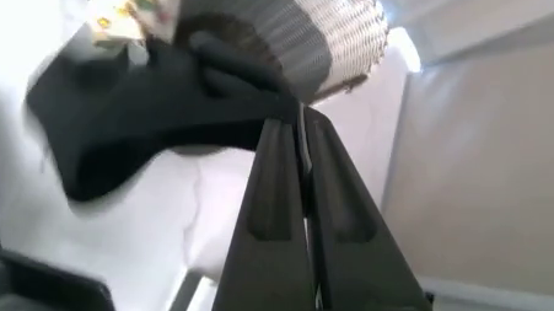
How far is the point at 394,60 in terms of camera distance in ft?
4.981

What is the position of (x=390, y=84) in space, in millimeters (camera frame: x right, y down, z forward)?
(422, -269, 1489)

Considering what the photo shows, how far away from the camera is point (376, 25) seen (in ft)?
2.732

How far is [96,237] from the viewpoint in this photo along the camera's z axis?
0.866m

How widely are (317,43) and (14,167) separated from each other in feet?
2.338

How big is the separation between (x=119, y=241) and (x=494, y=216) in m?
0.961

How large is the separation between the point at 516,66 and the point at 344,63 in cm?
72.0

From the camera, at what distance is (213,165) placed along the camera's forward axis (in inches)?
40.88

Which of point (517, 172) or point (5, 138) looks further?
point (517, 172)

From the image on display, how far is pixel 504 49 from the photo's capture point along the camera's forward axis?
132.0 cm

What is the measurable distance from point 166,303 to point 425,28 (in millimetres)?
1207

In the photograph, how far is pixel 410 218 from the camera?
1268 millimetres

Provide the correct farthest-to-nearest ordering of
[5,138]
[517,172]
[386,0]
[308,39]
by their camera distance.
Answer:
[386,0], [517,172], [308,39], [5,138]

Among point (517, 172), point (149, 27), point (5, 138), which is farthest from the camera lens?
point (517, 172)

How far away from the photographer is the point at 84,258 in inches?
33.43

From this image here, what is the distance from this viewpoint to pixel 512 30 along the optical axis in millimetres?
1259

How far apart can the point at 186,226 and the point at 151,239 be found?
0.287 feet

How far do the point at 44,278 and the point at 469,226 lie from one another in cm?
107.3

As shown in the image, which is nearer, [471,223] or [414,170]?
[471,223]

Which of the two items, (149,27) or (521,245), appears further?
(521,245)

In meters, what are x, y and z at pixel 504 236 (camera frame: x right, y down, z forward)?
(0.586, 0.208, 1.055)

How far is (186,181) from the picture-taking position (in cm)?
99.2

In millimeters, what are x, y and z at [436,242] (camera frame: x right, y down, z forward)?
(458, 249, 1171)
